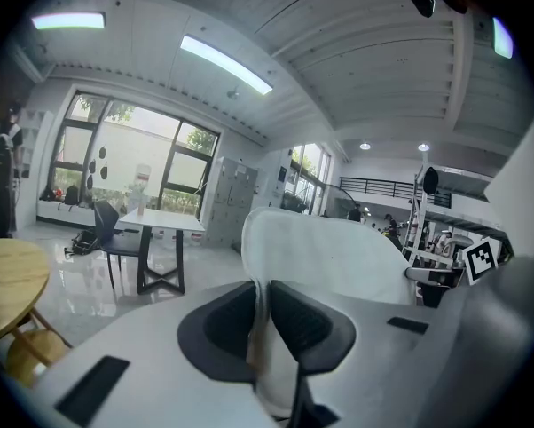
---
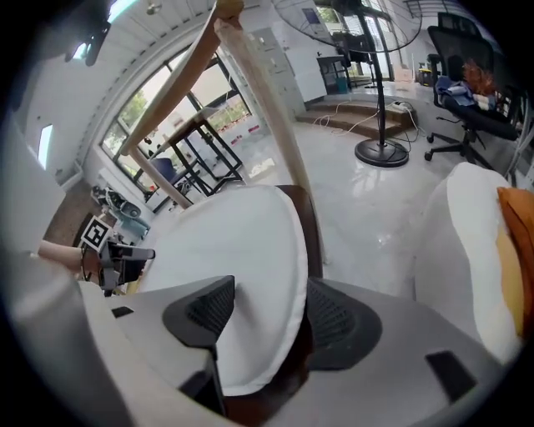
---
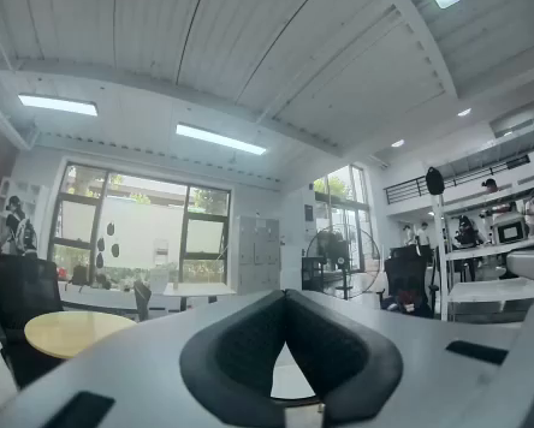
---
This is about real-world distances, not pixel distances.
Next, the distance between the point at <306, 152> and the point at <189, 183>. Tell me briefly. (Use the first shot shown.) ~5.09 m
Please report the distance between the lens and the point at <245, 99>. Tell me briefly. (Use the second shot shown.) 2.25 m from the camera.
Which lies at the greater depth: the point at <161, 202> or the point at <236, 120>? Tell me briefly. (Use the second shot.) Probably the point at <161, 202>.
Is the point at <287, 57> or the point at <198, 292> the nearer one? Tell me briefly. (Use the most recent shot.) The point at <287, 57>, I think.
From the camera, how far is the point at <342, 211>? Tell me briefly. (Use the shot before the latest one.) It's roughly 0.64 m from the lens.
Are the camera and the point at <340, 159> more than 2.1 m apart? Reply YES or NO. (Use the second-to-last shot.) NO
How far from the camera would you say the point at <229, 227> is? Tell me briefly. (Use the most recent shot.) It's 4.38 m away.
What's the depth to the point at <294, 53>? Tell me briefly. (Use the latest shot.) Somewhere near 1.42 m.
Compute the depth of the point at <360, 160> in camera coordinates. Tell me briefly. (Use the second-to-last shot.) Somewhere near 0.80 m.
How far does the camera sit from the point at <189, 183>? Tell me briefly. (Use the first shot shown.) 2.97 m from the camera.
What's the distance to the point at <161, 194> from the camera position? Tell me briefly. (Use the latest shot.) 3.75 m.
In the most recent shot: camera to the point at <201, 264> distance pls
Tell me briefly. The depth is 3.96 m.
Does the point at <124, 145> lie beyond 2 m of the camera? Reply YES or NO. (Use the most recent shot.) YES
